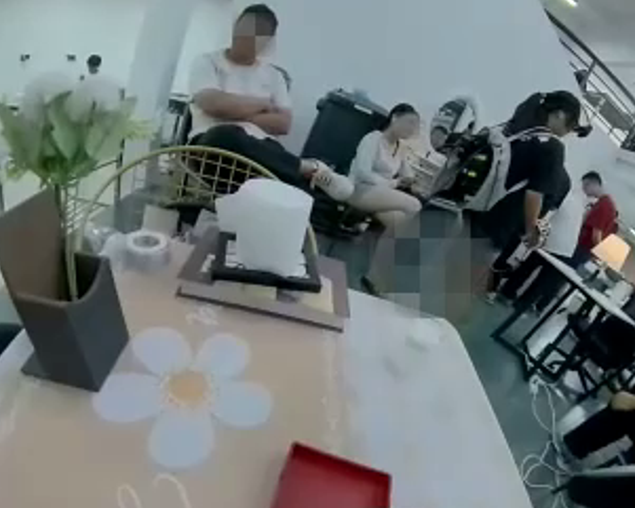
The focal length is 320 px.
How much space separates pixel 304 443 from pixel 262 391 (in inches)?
2.98

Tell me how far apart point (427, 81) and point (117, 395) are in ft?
10.899

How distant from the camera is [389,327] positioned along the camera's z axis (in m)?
0.498

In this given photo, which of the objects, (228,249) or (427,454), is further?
(228,249)

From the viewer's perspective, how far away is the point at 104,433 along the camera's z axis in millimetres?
228

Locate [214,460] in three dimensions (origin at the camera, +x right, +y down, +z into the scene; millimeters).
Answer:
(-97, 170, 233)

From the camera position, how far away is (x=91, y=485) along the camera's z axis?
0.602 ft

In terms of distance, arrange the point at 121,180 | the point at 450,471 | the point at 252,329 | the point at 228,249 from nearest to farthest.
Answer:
the point at 450,471 < the point at 252,329 < the point at 228,249 < the point at 121,180

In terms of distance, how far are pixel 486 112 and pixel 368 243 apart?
5.958 feet

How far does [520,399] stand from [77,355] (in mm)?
2036

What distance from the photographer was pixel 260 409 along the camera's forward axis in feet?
0.969

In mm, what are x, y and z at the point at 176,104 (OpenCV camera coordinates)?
(-1027, -1125, 2346)

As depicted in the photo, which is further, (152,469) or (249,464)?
(249,464)

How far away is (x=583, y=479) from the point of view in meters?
0.130

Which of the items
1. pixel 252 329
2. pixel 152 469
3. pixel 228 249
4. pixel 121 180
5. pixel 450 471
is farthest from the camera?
pixel 121 180

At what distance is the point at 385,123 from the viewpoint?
2318 mm

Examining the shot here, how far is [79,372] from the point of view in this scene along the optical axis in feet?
0.816

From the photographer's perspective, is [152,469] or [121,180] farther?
[121,180]

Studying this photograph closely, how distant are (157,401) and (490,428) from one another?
1.364 feet

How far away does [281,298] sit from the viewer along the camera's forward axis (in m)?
0.432

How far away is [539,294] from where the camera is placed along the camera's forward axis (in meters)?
2.203

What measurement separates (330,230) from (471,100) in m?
1.930

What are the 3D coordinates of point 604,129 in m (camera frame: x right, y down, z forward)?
(4.429, -2.419, 4.099)
